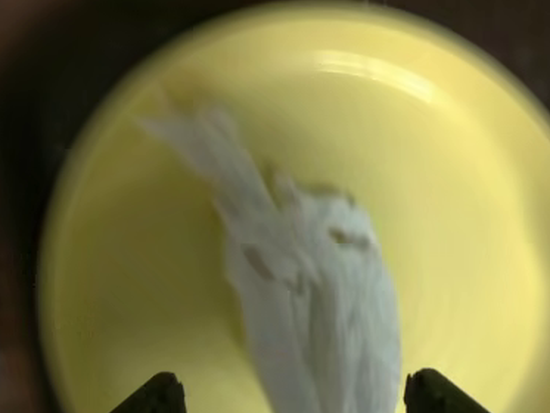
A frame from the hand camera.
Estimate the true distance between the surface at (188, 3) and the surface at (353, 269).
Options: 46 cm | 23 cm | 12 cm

12 cm

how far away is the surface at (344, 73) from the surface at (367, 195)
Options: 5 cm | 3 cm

5 cm

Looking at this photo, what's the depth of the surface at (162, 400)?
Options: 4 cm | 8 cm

8 cm

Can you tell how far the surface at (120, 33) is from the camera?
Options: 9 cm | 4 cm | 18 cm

18 cm

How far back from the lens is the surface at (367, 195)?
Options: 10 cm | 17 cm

17 cm

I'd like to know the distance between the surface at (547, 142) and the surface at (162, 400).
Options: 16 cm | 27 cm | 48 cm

16 cm

